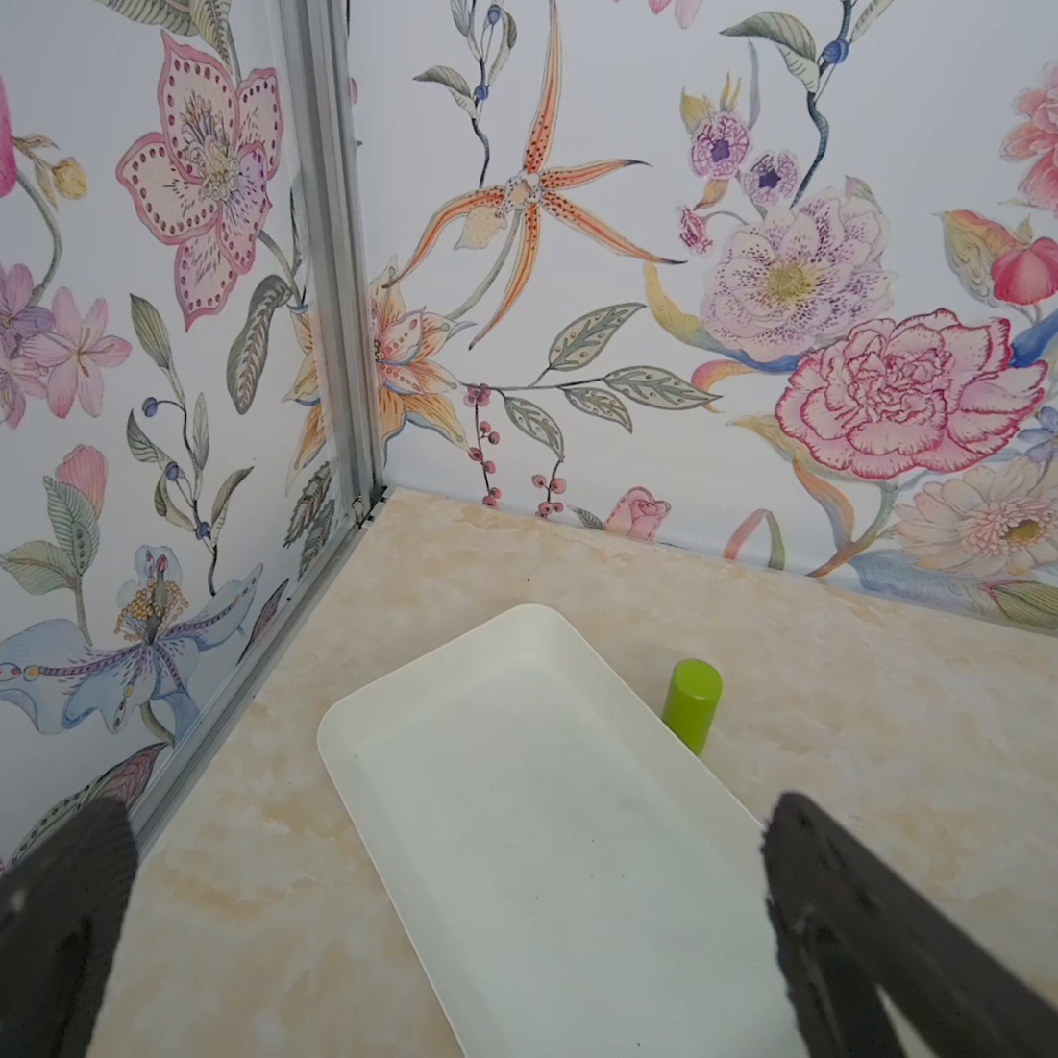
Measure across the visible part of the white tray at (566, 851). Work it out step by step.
Real size ≈ 18.9 cm
Edges: (415, 948), (732, 796)
Size in pixels = √((732 − 415)² + (948 − 796)²) = 352 px
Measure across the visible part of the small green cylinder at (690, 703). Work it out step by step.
Real size ≈ 4.8 cm
Edges: (679, 737), (704, 661)
Size in pixels = √((704 − 679)² + (737 − 661)²) = 80 px
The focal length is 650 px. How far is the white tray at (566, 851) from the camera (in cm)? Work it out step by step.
Distance from the camera = focal length × real size ÷ size in pixels = 650 × 18.9 ÷ 352 = 34.9 cm
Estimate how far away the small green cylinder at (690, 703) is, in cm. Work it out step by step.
Distance from the camera = focal length × real size ÷ size in pixels = 650 × 4.8 ÷ 80 = 39.0 cm
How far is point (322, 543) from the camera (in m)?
0.66
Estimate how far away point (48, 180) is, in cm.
31.6
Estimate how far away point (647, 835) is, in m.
0.38
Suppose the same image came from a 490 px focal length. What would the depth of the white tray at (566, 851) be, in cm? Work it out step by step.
Distance from the camera = focal length × real size ÷ size in pixels = 490 × 18.9 ÷ 352 = 26.3 cm
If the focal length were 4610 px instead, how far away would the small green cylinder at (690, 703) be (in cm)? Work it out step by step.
Distance from the camera = focal length × real size ÷ size in pixels = 4610 × 4.8 ÷ 80 = 276.6 cm
